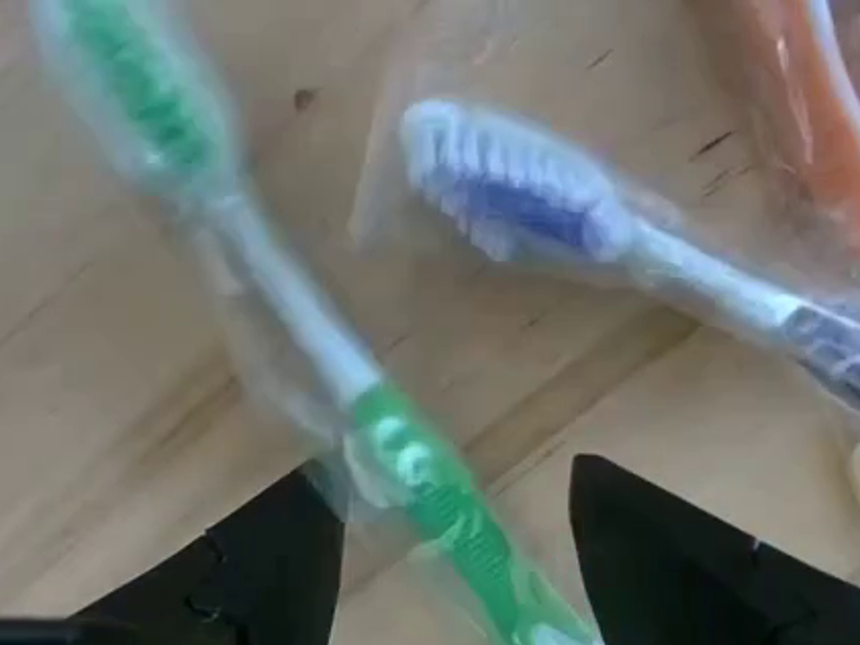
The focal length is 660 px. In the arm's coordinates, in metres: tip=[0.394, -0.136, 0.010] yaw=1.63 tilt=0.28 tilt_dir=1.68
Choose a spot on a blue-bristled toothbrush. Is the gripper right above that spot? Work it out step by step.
Blue-bristled toothbrush: at (656, 258)
Spot straight below the gripper: (450, 484)
Gap right in the image ≈ 0.033 m
Gap up in the image ≈ 0.036 m
Image right, in the arm's axes = (cos(yaw), sin(yaw)) = (cos(1.63), sin(1.63)) = (-0.059, 0.998)
Image up, in the arm's axes = (-sin(yaw), cos(yaw)) = (-0.998, -0.059)
Move = gap right × image right + gap up × image up = 0.033 × (-0.059, 0.998) + 0.036 × (-0.998, -0.059) = (-0.038, 0.031) m
New position = tip + move = (0.394, -0.136) + (-0.038, 0.031) = (0.356, -0.105) m
Distance to move = √((-0.038)² + 0.031²) = 0.049 m
Lined up (within 0.02 m)? 0.049 ≥ 0.02, so no
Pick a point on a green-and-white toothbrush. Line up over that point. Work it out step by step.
Green-and-white toothbrush: at (389, 441)
Spot straight below the gripper: (450, 484)
Gap right in the image ≈ -0.010 m
Gap up in the image ≈ 0.009 m
Image right, in the arm's axes = (cos(yaw), sin(yaw)) = (cos(1.63), sin(1.63)) = (-0.059, 0.998)
Image up, in the arm's axes = (-sin(yaw), cos(yaw)) = (-0.998, -0.059)
Move = gap right × image right + gap up × image up = -0.010 × (-0.059, 0.998) + 0.009 × (-0.998, -0.059) = (-0.008, -0.011) m
New position = tip + move = (0.394, -0.136) + (-0.008, -0.011) = (0.386, -0.147) m
Distance to move = √((-0.008)² + (-0.011)²) = 0.014 m
Lined up before the move (within 0.02 m)? 0.014 < 0.02, so yes
